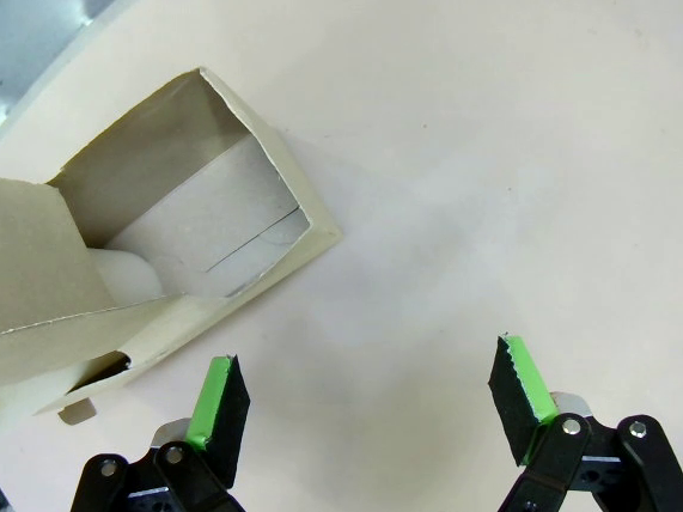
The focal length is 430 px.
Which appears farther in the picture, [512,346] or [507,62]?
[507,62]

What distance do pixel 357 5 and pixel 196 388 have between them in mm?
267

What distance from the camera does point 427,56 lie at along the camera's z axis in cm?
24.2

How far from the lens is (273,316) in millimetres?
250

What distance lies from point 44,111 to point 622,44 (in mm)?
442

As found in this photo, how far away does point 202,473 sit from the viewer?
83 mm

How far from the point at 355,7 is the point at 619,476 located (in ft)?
0.92

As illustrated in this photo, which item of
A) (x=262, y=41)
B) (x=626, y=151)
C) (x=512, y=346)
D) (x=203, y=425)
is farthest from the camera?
(x=262, y=41)

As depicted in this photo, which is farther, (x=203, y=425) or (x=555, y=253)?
(x=555, y=253)

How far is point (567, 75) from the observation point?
0.748 ft

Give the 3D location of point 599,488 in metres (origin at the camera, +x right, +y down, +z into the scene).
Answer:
(0.063, 0.057, 0.082)

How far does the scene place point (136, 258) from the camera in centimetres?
25.5

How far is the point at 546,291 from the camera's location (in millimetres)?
226

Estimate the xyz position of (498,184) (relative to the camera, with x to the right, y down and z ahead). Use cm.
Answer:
(8.9, -4.0, 23.3)

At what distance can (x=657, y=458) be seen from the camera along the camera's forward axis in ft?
0.23

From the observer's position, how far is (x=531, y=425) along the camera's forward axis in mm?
96

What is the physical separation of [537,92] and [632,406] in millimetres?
201
